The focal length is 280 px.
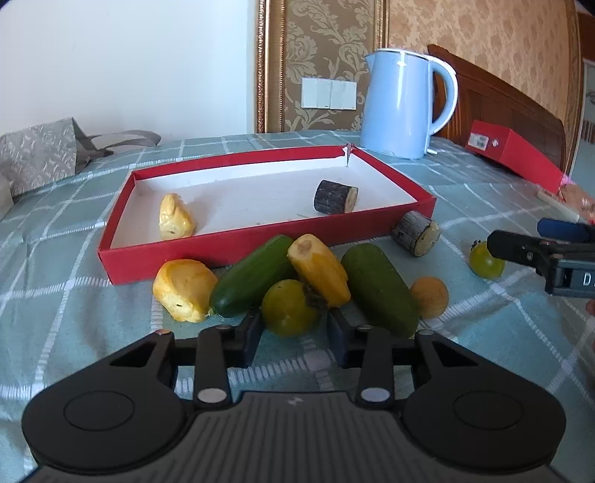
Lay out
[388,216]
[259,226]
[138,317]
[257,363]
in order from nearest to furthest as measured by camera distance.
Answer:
1. [257,363]
2. [138,317]
3. [259,226]
4. [388,216]

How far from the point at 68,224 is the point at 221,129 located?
59.1 centimetres

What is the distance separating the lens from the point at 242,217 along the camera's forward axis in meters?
0.279

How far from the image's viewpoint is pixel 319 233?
229 mm

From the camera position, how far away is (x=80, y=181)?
0.388 metres

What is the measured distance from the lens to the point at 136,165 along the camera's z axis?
43.0 centimetres

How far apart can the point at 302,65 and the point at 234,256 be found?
0.672 metres

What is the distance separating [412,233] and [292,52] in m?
0.655

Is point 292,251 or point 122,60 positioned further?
point 122,60

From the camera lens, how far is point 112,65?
1.729 ft

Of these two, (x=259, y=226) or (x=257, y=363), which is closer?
(x=257, y=363)

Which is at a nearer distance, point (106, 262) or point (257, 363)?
point (257, 363)

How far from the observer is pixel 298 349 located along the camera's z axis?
0.156 metres

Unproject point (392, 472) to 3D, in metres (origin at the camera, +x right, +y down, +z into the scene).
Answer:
(0.018, 0.041, 0.036)

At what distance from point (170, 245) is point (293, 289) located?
10.1 cm

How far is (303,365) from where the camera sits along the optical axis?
0.146 metres

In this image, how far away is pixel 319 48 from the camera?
2.072 feet

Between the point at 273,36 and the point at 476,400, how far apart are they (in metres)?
0.790

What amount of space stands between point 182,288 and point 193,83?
726mm

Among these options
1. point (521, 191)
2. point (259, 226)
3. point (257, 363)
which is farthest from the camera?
point (521, 191)

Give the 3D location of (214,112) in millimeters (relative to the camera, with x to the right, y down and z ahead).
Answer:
(-231, -395, 721)

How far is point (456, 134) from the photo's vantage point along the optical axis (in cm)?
83.0

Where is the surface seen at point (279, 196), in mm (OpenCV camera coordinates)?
(-17, -59, 321)
